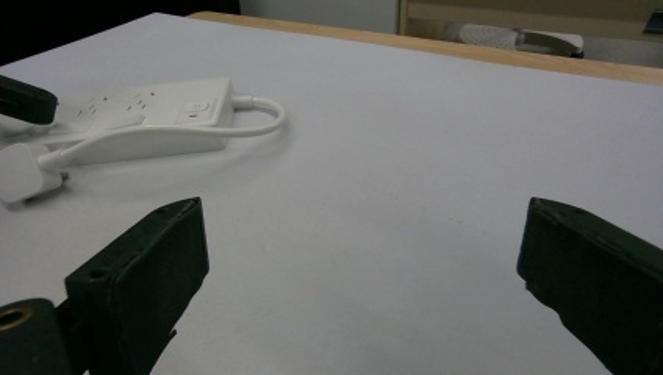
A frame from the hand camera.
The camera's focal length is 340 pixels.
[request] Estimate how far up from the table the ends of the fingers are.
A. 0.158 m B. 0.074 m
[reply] B
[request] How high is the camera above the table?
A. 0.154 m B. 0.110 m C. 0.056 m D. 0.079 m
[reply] A
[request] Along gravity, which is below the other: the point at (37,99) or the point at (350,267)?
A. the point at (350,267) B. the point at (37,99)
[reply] A
